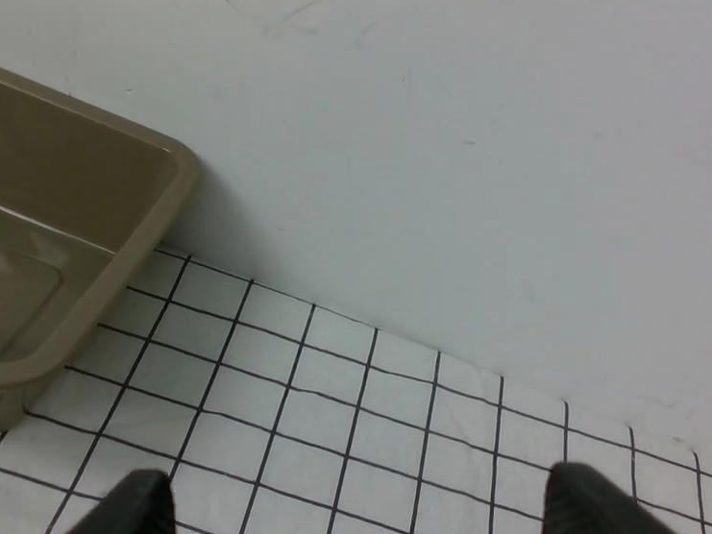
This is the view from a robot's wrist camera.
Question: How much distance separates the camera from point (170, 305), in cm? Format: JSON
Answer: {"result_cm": 59.2}

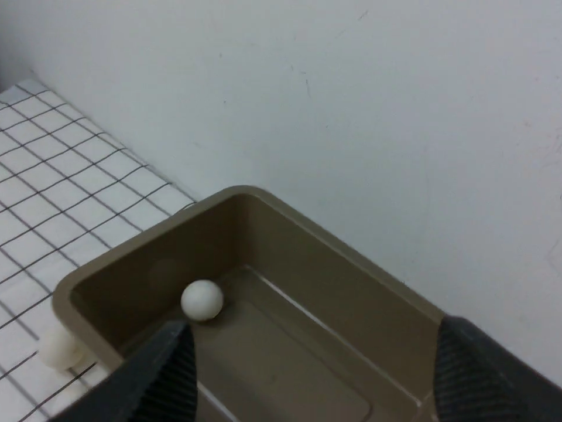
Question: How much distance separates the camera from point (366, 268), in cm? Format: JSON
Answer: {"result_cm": 47.7}

